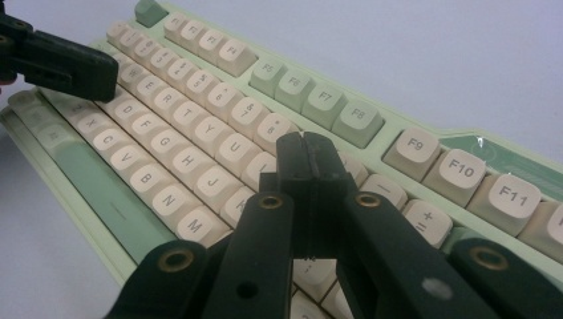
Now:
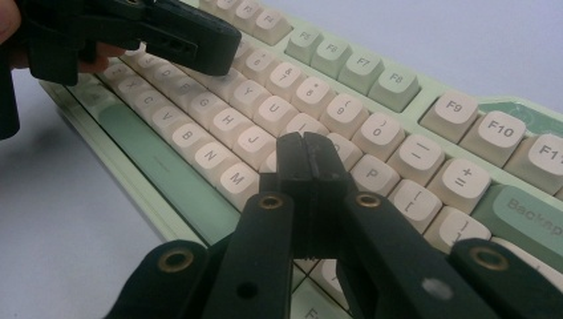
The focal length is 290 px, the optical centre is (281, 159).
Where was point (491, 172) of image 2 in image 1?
[454, 212]
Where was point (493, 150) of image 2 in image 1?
[454, 190]
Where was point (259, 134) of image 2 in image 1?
[220, 176]
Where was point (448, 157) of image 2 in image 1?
[410, 197]
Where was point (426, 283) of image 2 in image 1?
on the gripper
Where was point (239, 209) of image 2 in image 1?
hidden
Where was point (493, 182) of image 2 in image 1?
[455, 224]
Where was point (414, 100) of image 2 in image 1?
[377, 136]
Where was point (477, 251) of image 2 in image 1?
on the gripper
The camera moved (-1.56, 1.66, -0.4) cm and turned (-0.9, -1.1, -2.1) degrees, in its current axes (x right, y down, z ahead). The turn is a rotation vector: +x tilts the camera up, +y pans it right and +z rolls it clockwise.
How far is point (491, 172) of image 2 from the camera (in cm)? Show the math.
In image 1: (454, 212)
Lens distortion: small
With the camera's turn undone = (454, 212) rotated by (0.9, 1.1, 2.1) degrees = (459, 214)
Shift in y = 214 - 172 = 42 px
Pixels from centre = 214 - 159 = 55 px
Depth = (focal length * move down - pixels from centre * move ahead) / shift = (290 * 1.66 - 55 * (-0.4)) / 42 = (481.4 - (-22)) / 42 = 503.4 / 42 = 12.0 cm
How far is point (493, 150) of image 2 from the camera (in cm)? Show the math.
In image 1: (454, 190)
Lens distortion: small
With the camera's turn undone = (454, 190) rotated by (0.9, 1.1, 2.1) degrees = (460, 192)
Shift in y = 192 - 150 = 42 px
Pixels from centre = 192 - 159 = 33 px
Depth = (focal length * move down - pixels from centre * move ahead) / shift = (290 * 1.66 - 33 * (-0.4)) / 42 = (481.4 - (-13.2)) / 42 = 494.6 / 42 = 11.8 cm
